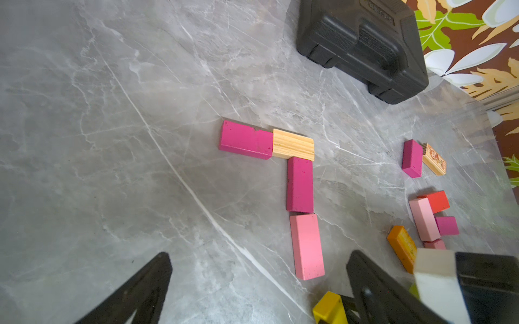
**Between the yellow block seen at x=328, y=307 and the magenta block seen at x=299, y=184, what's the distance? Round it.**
It's about 12 cm.

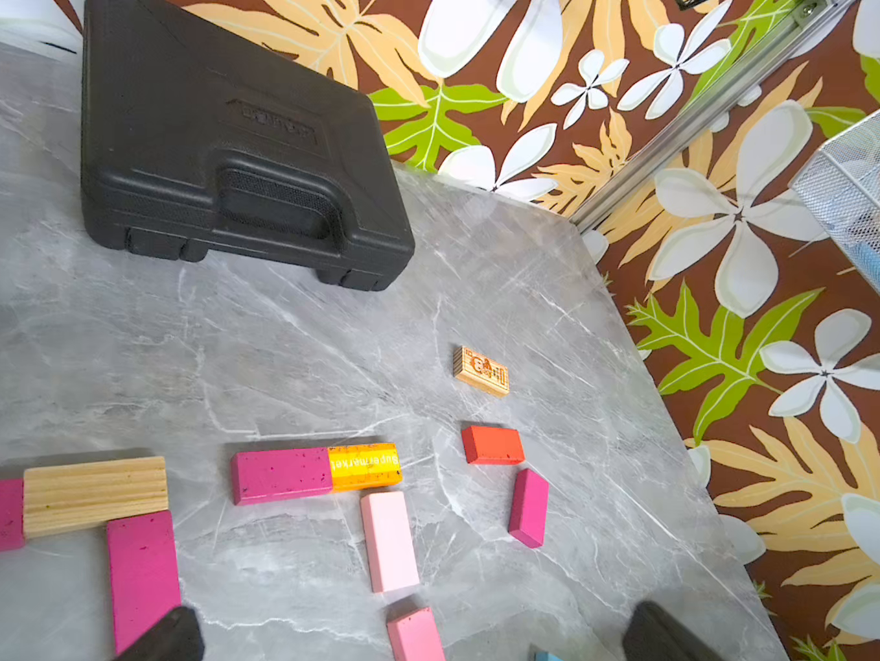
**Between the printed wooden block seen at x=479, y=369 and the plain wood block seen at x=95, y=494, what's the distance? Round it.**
It's about 32 cm.

